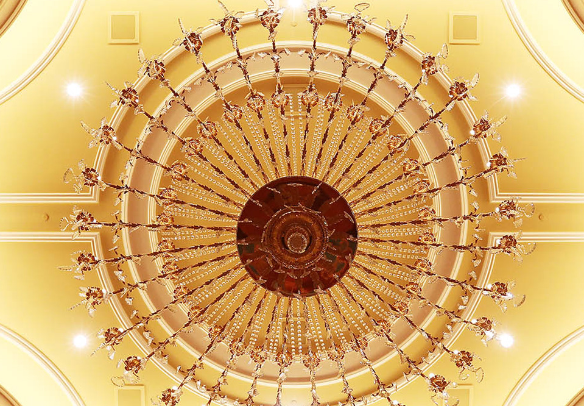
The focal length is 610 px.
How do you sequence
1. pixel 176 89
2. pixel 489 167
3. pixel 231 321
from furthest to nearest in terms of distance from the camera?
pixel 176 89
pixel 231 321
pixel 489 167

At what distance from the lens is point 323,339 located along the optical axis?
21.3 feet

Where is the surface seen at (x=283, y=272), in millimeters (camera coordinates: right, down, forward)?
(-69, 563, 4960)

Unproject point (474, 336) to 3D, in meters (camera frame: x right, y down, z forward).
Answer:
(2.04, 1.49, 6.83)

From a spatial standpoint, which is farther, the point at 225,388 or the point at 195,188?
the point at 225,388

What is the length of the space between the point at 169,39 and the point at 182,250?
2.47 meters

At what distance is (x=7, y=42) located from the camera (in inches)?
234

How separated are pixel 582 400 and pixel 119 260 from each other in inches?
182

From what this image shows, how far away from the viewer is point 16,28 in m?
5.86

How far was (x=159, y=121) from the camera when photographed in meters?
4.65

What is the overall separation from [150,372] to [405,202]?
3391 mm

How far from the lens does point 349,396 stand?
4692 mm

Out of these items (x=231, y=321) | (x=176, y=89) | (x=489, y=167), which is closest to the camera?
(x=489, y=167)

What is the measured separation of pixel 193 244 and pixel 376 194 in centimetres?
234

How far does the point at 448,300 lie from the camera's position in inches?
270

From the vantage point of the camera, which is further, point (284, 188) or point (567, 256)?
point (567, 256)

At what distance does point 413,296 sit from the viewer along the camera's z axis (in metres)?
4.91

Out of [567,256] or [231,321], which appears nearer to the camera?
[231,321]

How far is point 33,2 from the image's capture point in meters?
5.82

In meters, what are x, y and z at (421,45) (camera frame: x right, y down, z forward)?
(1.33, -1.62, 6.30)

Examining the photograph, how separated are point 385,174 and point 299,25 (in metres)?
1.73

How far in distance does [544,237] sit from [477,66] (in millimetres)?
1945

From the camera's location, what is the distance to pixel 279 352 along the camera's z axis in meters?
6.16
